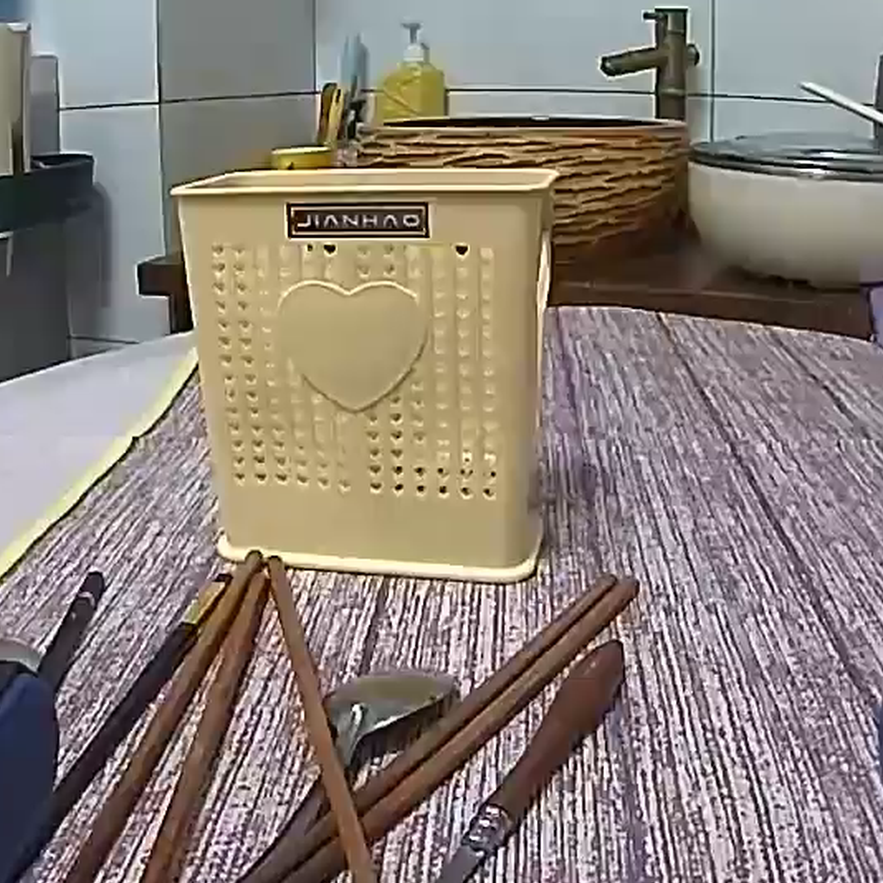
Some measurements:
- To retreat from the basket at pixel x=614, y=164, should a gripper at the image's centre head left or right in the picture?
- Left
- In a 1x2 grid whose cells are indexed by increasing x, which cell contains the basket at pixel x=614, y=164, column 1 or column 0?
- Column 1
